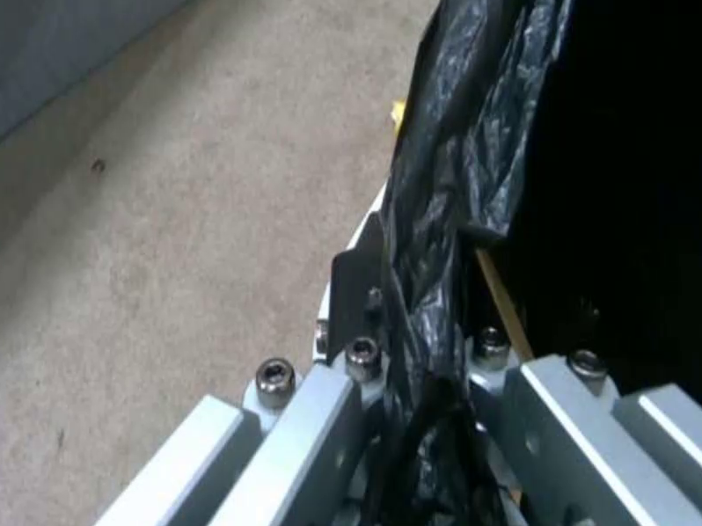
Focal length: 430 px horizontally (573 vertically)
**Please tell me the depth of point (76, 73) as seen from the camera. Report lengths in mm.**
597mm

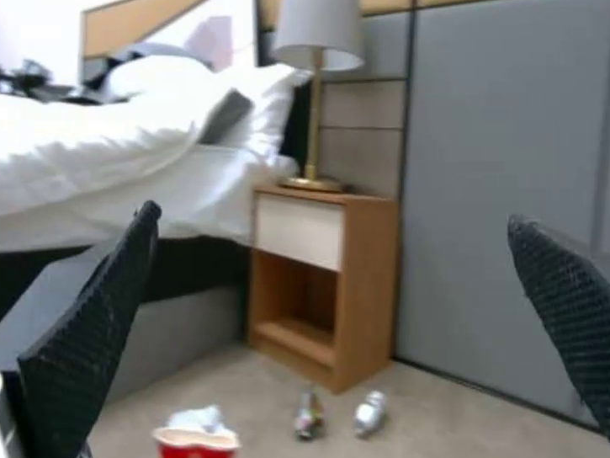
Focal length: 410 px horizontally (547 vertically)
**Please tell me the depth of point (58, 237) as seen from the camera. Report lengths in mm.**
878mm

